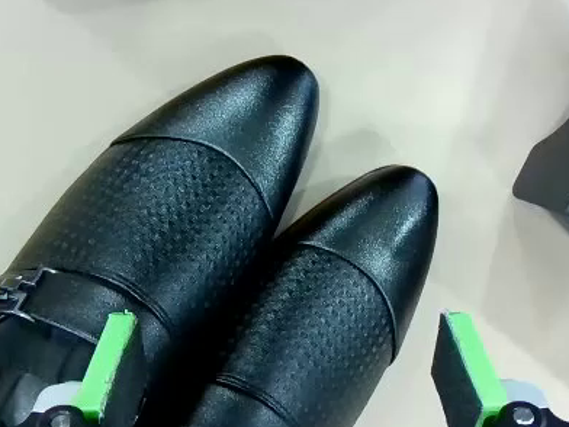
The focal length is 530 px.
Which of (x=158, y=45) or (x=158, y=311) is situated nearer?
(x=158, y=311)

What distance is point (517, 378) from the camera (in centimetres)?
28.5

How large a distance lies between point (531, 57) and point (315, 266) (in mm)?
213

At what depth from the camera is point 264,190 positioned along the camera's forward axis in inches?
8.86

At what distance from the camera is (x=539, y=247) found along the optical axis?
0.968ft

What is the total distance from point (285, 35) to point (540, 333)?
23.3 centimetres

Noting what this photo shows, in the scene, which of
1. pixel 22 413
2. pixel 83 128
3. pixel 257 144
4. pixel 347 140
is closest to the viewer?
pixel 22 413

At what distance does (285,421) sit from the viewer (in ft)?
0.589

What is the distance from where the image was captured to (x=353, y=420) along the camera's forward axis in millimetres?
219

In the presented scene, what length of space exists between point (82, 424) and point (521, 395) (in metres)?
0.085

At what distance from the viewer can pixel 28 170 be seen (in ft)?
0.807

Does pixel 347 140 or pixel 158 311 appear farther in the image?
pixel 347 140

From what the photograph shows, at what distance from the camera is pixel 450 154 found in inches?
11.38

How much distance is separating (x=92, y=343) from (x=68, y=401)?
0.222 feet

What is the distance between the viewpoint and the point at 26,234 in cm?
24.4

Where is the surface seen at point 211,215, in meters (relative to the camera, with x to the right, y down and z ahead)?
(-0.029, 0.001, 0.209)

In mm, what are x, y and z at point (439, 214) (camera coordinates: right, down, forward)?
(79, 1, 261)

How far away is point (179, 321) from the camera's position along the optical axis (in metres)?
0.187

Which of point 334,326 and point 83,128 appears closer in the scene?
point 334,326

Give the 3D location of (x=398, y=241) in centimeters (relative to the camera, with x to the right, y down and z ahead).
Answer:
(5.2, 1.3, 23.5)

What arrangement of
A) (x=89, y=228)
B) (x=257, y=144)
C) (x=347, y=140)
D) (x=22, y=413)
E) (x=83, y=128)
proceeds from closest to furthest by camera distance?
(x=22, y=413) < (x=89, y=228) < (x=257, y=144) < (x=83, y=128) < (x=347, y=140)

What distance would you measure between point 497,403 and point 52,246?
162 mm

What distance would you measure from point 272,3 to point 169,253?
0.525ft
